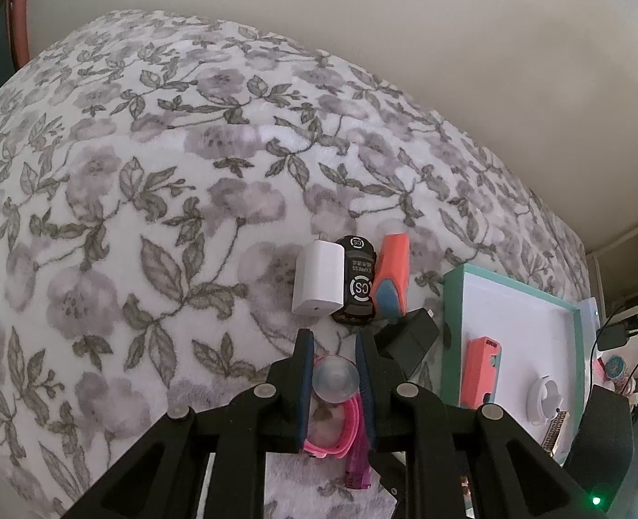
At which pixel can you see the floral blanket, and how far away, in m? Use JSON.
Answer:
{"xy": [149, 226], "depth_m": 0.193}

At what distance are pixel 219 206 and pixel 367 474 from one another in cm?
23.8

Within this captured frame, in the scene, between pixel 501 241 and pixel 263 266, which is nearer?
pixel 263 266

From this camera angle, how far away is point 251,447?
2.13 inches

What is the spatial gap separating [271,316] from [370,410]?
0.442ft

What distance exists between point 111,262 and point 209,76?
255mm

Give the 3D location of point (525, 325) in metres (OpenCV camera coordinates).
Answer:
(0.253, 0.081, 0.271)

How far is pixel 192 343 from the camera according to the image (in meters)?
0.173

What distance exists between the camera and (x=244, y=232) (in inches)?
8.53

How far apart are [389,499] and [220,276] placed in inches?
8.88

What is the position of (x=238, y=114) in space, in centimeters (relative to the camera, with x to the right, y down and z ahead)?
(-8.7, -15.5, 26.5)

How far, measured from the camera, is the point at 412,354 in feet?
0.577

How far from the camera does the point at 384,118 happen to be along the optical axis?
336mm

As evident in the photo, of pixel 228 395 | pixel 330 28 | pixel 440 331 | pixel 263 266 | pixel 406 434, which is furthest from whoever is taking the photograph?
pixel 330 28

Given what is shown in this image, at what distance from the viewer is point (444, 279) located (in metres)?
0.256

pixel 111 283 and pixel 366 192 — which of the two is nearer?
pixel 111 283

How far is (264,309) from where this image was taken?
19.9 centimetres

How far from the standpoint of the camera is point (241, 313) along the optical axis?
19.2 cm
